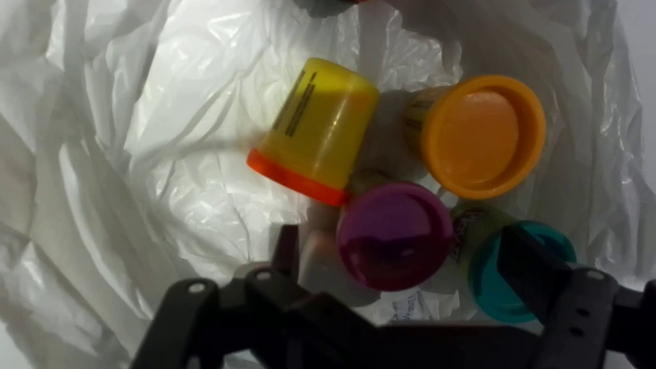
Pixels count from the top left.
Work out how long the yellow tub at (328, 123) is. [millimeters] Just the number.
58

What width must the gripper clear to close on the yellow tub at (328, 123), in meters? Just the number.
0.040

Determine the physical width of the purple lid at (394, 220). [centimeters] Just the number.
5.2

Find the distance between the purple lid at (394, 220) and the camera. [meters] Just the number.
0.165

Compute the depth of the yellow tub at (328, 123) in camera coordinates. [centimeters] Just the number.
16.2

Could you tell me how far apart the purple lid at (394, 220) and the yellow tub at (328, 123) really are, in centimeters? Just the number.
5.1

